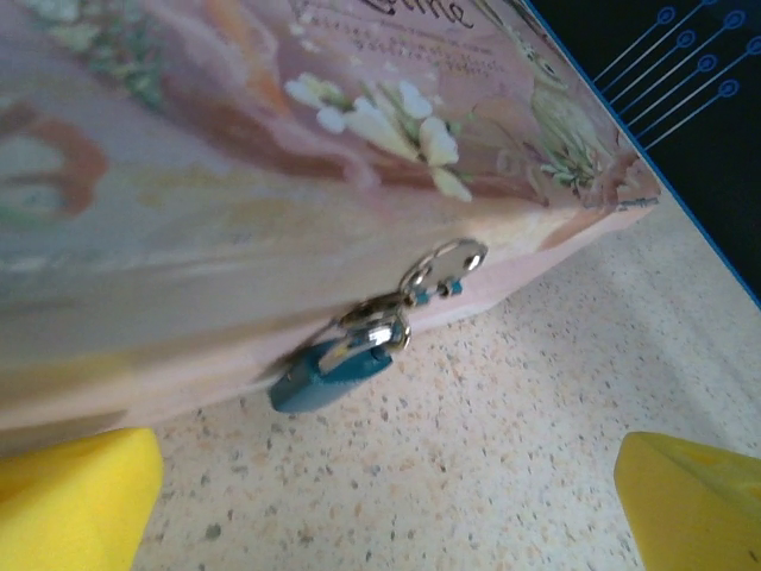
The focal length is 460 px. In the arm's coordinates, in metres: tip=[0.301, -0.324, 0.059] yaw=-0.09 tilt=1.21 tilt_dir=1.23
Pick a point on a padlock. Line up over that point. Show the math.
Padlock: pixel (324, 378)
Spot straight below the gripper: (288, 501)
Offset right in the picture: about -0.010 m, after correcting for the viewing angle (in raw pixels, the point is right of the landing spot)
Offset up in the picture: about 0.018 m
Picture right, in the arm's axes = (cos(yaw), sin(yaw)) = (cos(-0.09), sin(-0.09)) = (0.996, -0.090)
Picture up, in the arm's axes = (-sin(yaw), cos(yaw)) = (0.090, 0.996)
Move = offset right * picture right + offset up * picture up = -0.010 * (0.996, -0.090) + 0.018 * (0.090, 0.996) = (-0.008, 0.019) m
New position = tip + move = (0.301, -0.324) + (-0.008, 0.019) = (0.293, -0.305) m
Length of the move = sqrt((-0.008)^2 + 0.019^2) = 0.021 m
Lined up before moving (within 0.02 m)? 0.021 >= 0.02, so no
